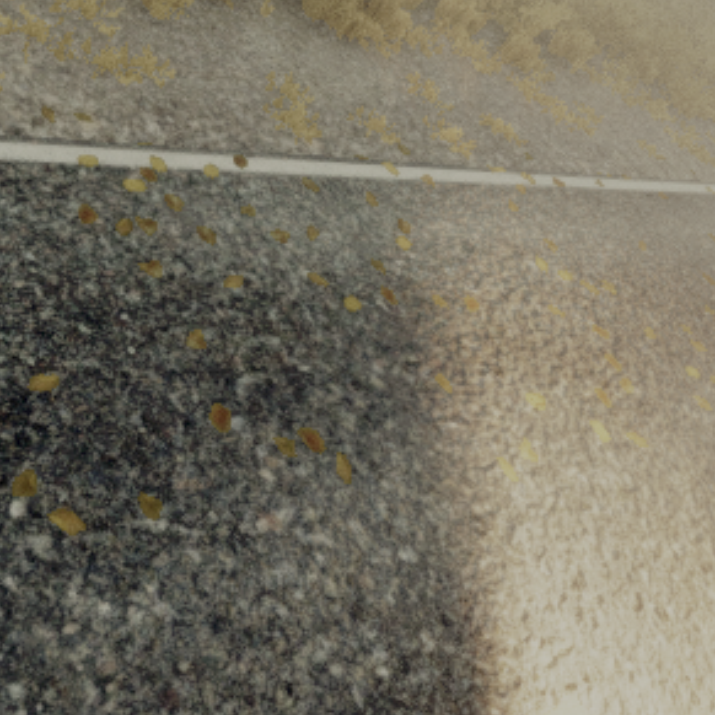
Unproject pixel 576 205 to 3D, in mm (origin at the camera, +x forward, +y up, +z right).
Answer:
(7921, 1515, 2012)

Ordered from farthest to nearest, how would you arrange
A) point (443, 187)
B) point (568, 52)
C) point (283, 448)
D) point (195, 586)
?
point (568, 52) → point (443, 187) → point (283, 448) → point (195, 586)

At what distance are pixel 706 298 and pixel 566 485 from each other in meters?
3.74

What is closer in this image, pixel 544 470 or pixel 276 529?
pixel 276 529

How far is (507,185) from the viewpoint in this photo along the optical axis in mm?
7408

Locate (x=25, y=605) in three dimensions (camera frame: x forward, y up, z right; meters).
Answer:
(2.88, -0.90, -1.23)

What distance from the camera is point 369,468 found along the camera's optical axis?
169 inches

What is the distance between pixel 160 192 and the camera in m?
4.66

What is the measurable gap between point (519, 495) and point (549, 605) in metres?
0.60

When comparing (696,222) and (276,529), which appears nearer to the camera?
(276,529)

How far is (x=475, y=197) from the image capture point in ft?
22.6

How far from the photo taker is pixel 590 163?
918 centimetres

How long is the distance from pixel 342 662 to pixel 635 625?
1.91 m

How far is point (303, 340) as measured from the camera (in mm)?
4579

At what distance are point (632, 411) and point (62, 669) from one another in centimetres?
440

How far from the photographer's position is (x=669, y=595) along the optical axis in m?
5.10

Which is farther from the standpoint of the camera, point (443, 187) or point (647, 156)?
point (647, 156)

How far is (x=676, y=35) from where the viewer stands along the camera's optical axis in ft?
41.0

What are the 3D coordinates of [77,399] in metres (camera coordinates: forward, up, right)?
(3.48, -0.19, -1.28)

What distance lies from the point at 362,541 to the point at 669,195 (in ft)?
23.0

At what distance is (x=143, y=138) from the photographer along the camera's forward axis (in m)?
5.05

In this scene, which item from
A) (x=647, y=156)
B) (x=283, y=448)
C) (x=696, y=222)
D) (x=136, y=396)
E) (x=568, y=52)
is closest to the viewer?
(x=136, y=396)

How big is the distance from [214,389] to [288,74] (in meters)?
3.85
